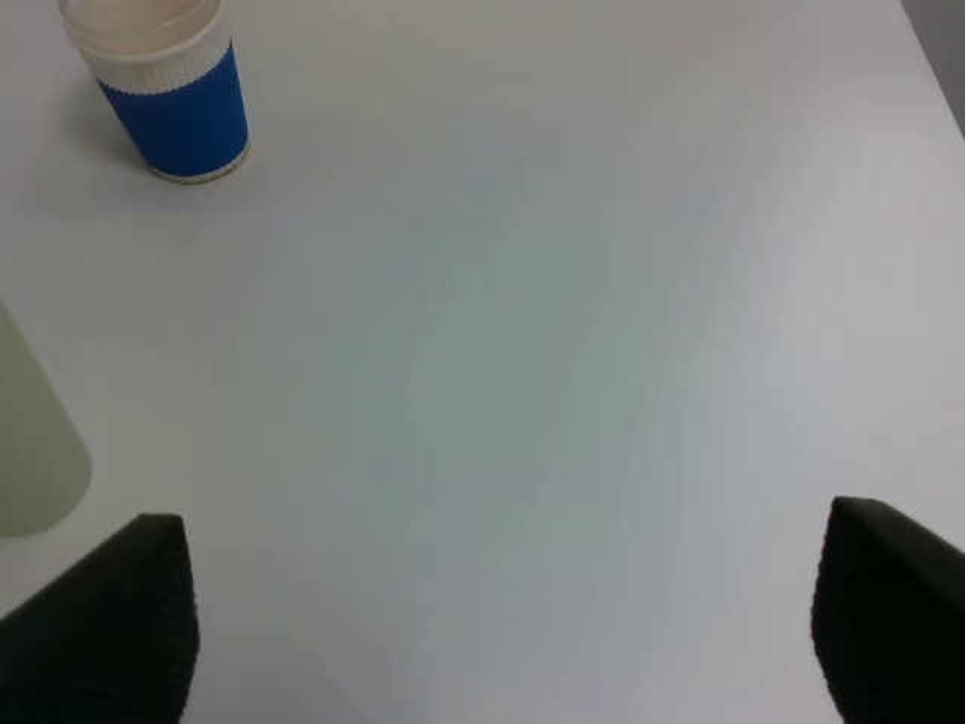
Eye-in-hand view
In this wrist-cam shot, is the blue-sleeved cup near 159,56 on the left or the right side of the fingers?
left
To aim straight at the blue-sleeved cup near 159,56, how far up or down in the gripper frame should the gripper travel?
4.6 cm up
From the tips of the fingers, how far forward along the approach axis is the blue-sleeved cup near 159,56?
33.4 cm
